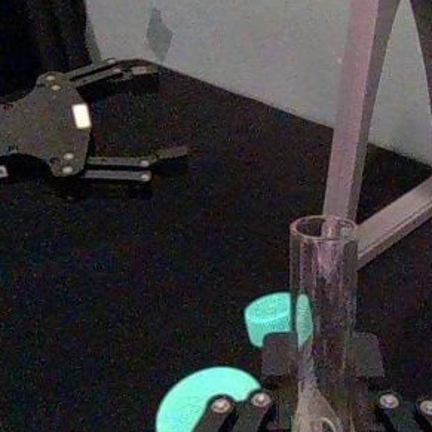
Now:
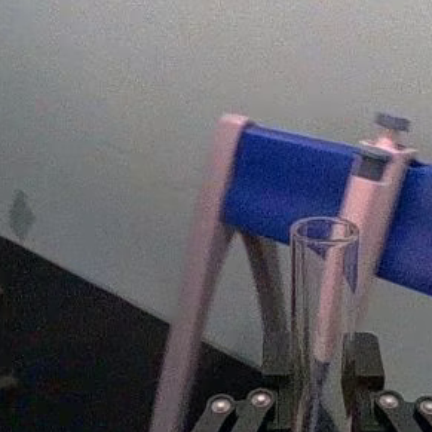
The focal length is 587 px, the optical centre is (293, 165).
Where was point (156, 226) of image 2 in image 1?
[299, 20]
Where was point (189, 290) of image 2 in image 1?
[357, 51]
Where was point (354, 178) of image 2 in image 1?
out of view
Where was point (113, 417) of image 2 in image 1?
[279, 205]
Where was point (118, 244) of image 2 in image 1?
[259, 47]
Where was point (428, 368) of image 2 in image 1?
out of view
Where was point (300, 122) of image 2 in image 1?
out of view
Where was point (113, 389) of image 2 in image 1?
[275, 181]
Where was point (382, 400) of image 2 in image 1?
on the gripper
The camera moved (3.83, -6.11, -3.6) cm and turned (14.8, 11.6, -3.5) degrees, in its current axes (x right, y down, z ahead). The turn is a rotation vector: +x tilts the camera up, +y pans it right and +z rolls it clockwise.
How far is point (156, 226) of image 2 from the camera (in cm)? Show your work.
In image 1: (299, 20)
Lens distortion: small
Corrected for the turn = (299, 20) rotated by (-14.8, -11.6, 3.5) degrees = (184, 171)
Disparity in y = 171 - 226 = -55 px
Pixels from centre = 171 - 165 = 6 px
Depth = (focal length * move down - pixels from centre * move ahead) / disparity = (587 * (-6.11) - 6 * (-3.6)) / (-55) = (-3586.57 - (-21.6)) / (-55) = -3564.97 / (-55) = 64.8 cm
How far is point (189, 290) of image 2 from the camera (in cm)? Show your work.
In image 1: (357, 51)
Lens distortion: small
Corrected for the turn = (357, 51) rotated by (-14.8, -11.6, 3.5) degrees = (239, 205)
Disparity in y = 205 - 290 = -85 px
Pixels from centre = 205 - 165 = 40 px
Depth = (focal length * move down - pixels from centre * move ahead) / disparity = (587 * (-6.11) - 40 * (-3.6)) / (-85) = (-3586.57 - (-144)) / (-85) = -3442.57 / (-85) = 40.5 cm
